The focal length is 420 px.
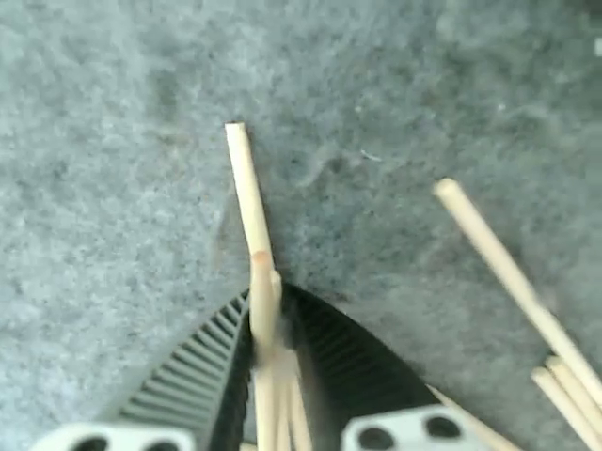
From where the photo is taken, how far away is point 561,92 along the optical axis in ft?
0.33

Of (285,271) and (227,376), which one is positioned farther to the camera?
(285,271)

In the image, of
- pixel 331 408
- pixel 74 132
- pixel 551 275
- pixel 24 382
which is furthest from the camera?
pixel 24 382

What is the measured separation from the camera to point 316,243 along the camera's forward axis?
11.9 cm

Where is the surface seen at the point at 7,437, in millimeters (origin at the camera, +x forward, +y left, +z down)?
(157, 110, 79)

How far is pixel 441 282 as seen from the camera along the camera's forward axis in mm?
125

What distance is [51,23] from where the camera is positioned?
93 millimetres

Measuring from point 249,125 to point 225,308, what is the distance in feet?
0.16

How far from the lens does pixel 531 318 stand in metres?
0.13

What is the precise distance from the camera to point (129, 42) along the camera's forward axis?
0.310ft

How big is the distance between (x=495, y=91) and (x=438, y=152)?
18 millimetres

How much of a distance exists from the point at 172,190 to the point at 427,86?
0.07 m

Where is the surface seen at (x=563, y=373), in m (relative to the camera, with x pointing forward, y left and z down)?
(0.139, -0.087, 0.048)

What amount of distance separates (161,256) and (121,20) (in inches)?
2.38

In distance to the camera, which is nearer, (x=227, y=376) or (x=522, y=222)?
(x=227, y=376)

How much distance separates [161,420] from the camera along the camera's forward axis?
7.8 centimetres

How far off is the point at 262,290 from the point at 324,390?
0.04 metres

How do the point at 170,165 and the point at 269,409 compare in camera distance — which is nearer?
the point at 170,165

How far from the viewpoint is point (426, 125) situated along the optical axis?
0.339 feet

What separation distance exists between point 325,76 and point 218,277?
0.06m

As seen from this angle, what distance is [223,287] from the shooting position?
12.6cm

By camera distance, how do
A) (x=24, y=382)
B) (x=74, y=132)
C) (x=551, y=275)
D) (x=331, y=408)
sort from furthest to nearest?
(x=24, y=382), (x=551, y=275), (x=74, y=132), (x=331, y=408)

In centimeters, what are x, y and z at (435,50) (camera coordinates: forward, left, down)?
(9.5, -3.1, -3.9)
